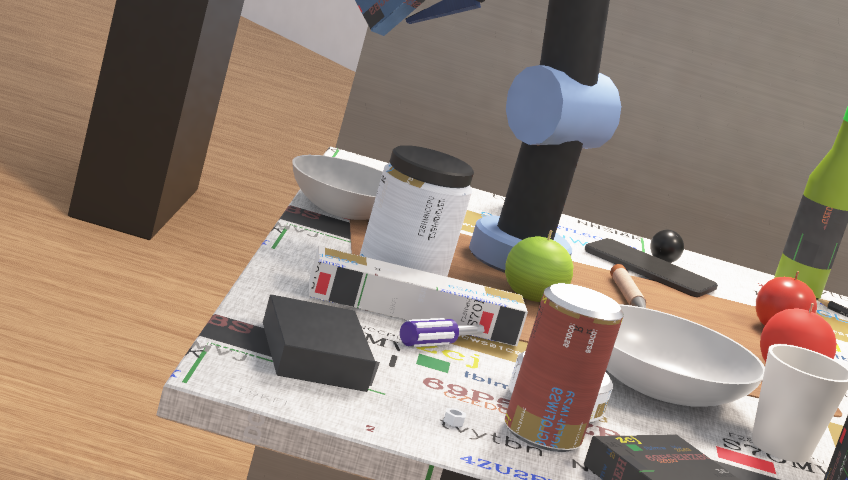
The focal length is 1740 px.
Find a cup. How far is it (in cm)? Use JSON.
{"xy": [797, 401], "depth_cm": 149.7}
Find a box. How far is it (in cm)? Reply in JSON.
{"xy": [415, 294], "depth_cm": 158.5}
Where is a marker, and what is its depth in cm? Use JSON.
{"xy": [627, 286], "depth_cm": 184.8}
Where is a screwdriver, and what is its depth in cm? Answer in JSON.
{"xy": [435, 332], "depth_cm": 153.6}
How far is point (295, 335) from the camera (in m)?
1.402
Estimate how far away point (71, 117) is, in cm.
428.4
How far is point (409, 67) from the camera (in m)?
2.335
